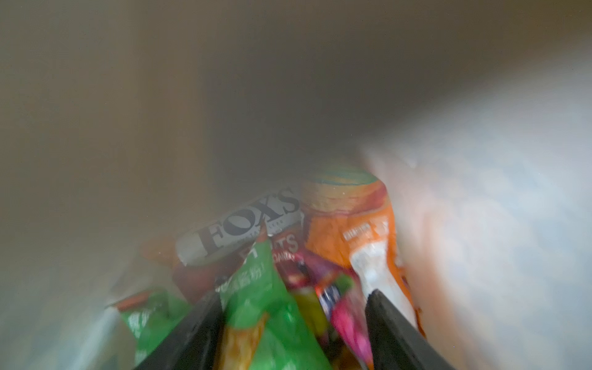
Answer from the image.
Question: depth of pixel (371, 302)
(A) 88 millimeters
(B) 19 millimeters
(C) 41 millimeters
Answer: (A) 88 millimeters

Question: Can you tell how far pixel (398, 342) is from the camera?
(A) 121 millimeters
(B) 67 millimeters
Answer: (B) 67 millimeters

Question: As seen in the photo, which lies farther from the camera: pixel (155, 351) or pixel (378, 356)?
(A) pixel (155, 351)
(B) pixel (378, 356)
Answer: (B) pixel (378, 356)

